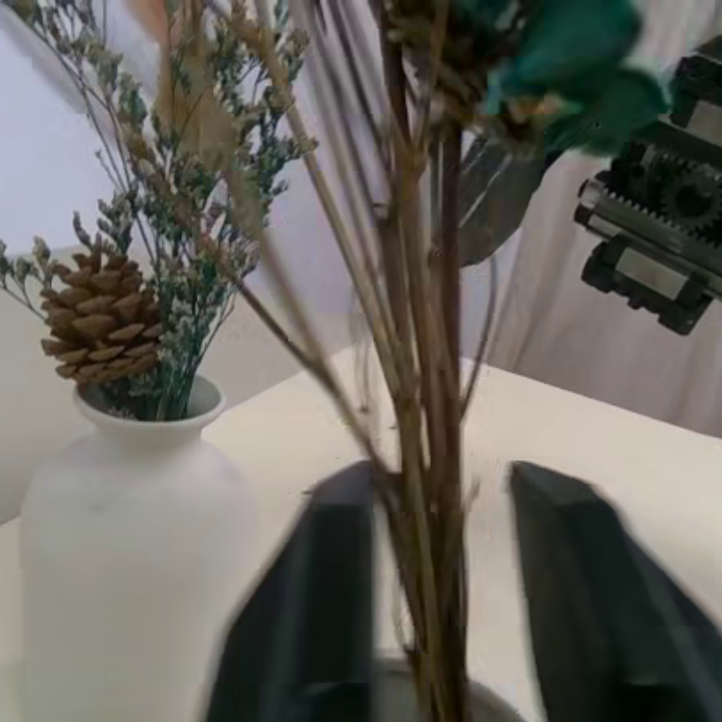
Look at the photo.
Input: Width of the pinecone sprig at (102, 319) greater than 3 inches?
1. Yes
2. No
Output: 2
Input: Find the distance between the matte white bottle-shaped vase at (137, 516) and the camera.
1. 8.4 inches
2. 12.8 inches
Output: 1
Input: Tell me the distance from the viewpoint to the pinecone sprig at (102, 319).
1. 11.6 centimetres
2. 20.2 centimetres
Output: 2
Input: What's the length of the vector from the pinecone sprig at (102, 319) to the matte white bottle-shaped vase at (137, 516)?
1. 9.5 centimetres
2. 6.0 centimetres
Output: 2
